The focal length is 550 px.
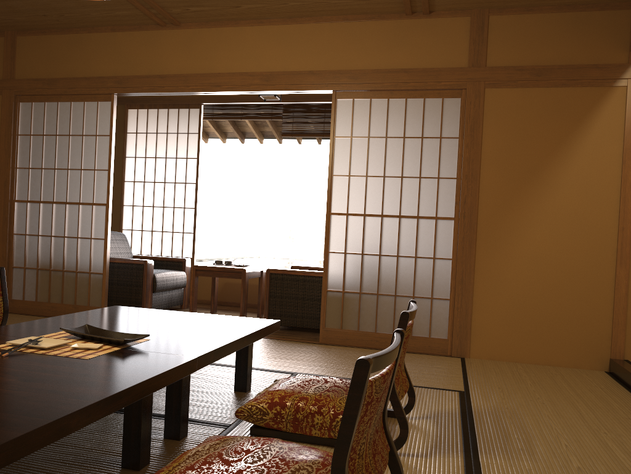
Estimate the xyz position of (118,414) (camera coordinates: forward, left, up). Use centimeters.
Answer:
(236, 85, -72)

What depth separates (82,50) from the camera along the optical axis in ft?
15.4

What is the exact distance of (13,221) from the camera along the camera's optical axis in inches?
192

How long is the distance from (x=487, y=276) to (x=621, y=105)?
1.46 m

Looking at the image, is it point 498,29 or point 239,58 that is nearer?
point 498,29

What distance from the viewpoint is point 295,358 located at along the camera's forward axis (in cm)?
364

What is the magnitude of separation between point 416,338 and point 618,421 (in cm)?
159

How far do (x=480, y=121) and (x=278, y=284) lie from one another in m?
2.05

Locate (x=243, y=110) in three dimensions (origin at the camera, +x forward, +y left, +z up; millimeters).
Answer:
(6213, 816, 1557)

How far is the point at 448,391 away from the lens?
118 inches

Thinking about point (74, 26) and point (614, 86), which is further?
point (74, 26)

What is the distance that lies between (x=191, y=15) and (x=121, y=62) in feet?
2.54

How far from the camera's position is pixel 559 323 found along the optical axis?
380 centimetres

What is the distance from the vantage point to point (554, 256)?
3.80 metres

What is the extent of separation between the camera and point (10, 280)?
4890 mm

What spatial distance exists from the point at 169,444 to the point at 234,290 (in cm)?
413

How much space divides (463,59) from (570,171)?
3.60 feet

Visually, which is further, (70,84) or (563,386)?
(70,84)

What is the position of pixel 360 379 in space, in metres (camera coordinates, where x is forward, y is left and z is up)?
(1.19, -0.10, -0.29)

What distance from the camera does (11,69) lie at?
485 cm

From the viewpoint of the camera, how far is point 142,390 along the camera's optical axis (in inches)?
63.2

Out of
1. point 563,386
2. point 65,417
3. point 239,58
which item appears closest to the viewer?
point 65,417

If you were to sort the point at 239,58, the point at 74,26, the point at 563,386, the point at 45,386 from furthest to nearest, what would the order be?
the point at 74,26 > the point at 239,58 > the point at 563,386 > the point at 45,386
